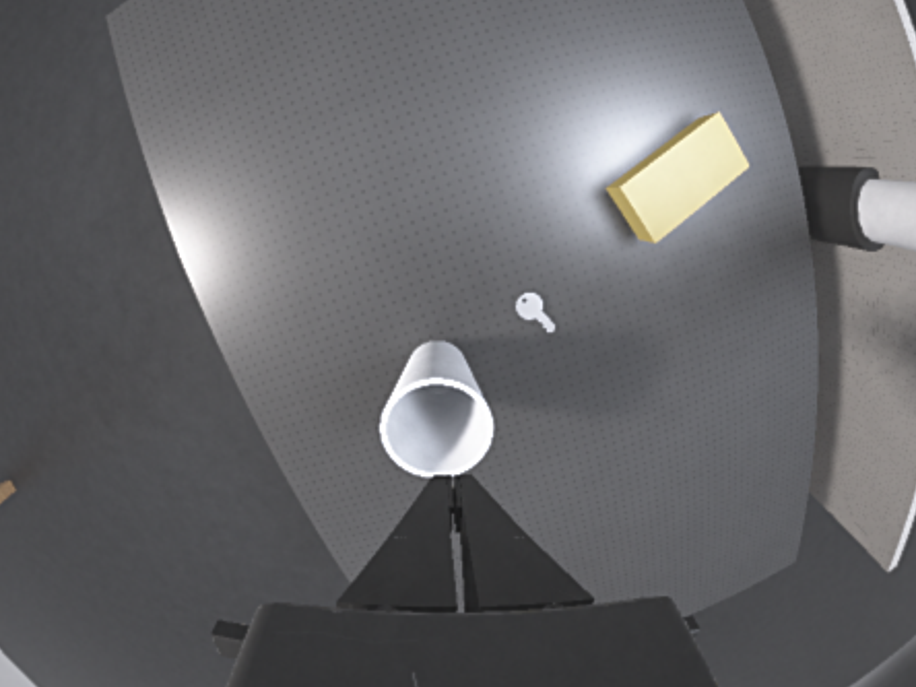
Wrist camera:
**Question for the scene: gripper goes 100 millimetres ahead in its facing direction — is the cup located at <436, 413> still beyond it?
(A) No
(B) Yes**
(B) Yes

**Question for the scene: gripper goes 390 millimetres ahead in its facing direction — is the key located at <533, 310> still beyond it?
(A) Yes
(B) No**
(B) No

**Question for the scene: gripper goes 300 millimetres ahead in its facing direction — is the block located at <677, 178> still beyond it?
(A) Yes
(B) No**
(B) No

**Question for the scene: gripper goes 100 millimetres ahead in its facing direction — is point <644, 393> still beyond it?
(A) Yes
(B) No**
(A) Yes

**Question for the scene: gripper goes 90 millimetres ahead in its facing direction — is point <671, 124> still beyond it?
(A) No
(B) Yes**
(B) Yes

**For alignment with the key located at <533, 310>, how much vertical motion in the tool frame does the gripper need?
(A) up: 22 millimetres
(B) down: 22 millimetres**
(A) up: 22 millimetres

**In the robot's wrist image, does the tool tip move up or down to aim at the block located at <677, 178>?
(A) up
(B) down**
(A) up

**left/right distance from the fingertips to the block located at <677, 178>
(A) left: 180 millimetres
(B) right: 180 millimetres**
(B) right: 180 millimetres

